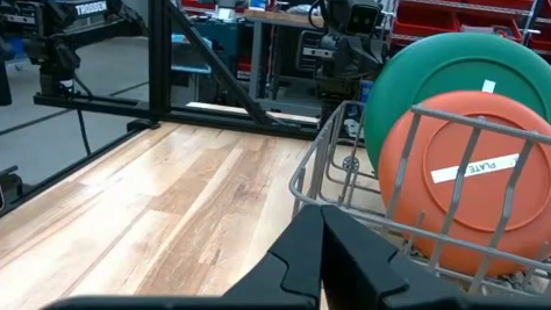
**Check whether the distance from the camera to the spot at <480, 114> exceeds 70 cm.**
No.

**camera to the spot at <133, 28> distance pls**
81.3 cm.

**Tell me: the spot at <272, 214> or the spot at <76, 261>, which is nearer the camera?**
The spot at <76, 261>.

**the spot at <473, 63> further from lens than the spot at <181, 70>**
No.

**The spot at <117, 116> — depth?**
82.8 cm.

**I want to know how far the spot at <117, 116> is from the spot at <272, 214>.**
51.6 cm.

